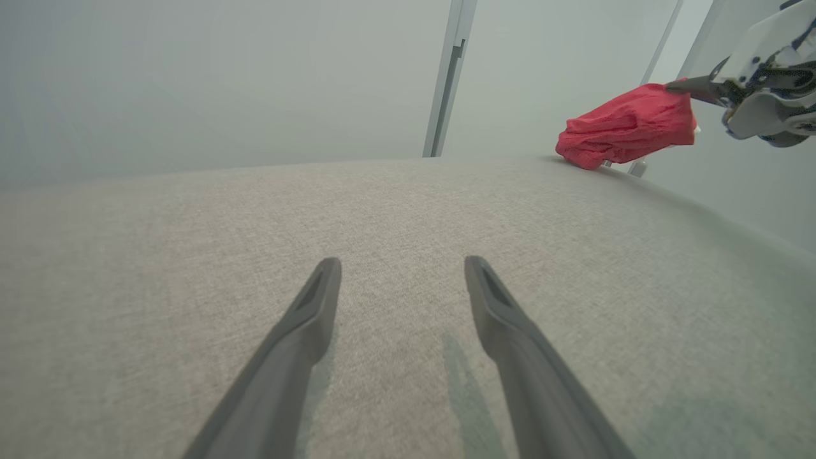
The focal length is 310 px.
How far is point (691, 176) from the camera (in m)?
1.125
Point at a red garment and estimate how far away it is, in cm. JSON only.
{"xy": [644, 122], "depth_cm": 34.9}
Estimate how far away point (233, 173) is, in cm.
24.2
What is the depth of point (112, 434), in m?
0.076
